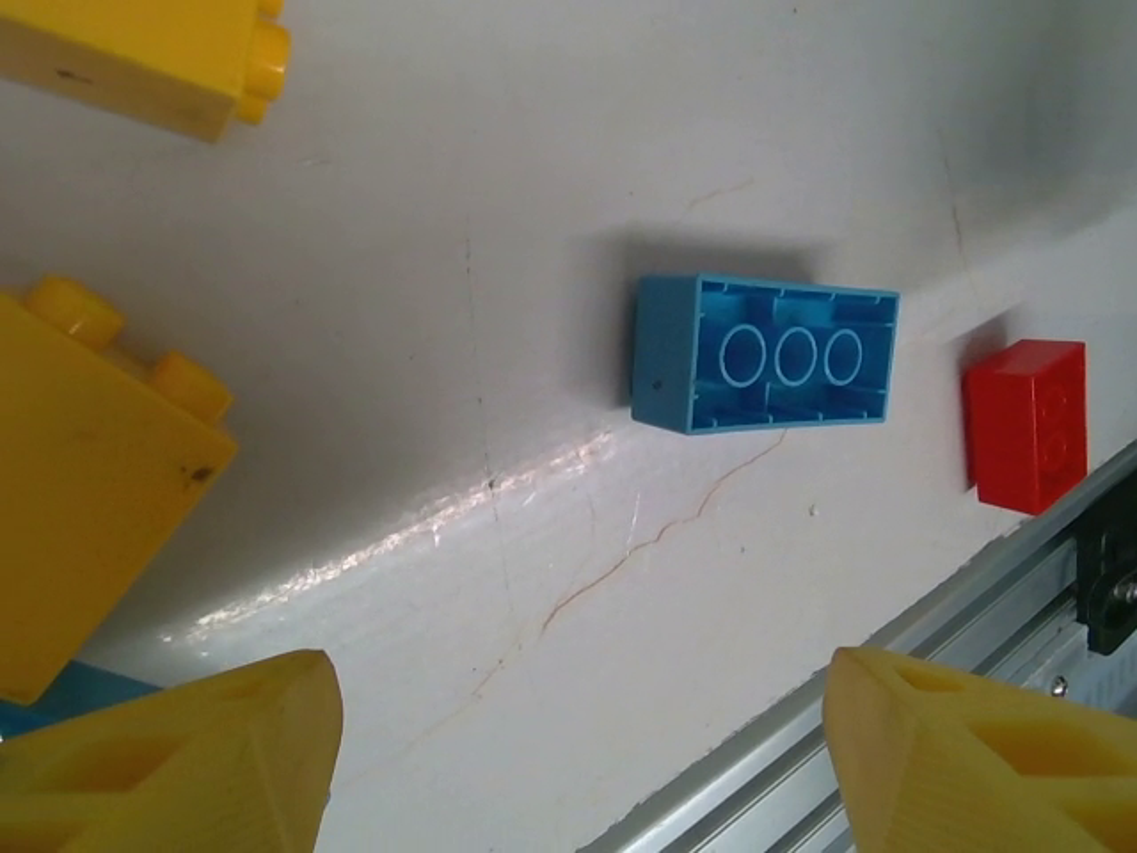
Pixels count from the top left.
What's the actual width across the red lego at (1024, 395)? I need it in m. 0.037 m wide.
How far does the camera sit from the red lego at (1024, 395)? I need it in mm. Roughly 209 mm from the viewpoint.
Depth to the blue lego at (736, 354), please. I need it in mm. It's roughly 150 mm from the lens.
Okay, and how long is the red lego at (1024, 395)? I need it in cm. It comes to about 5.6 cm.
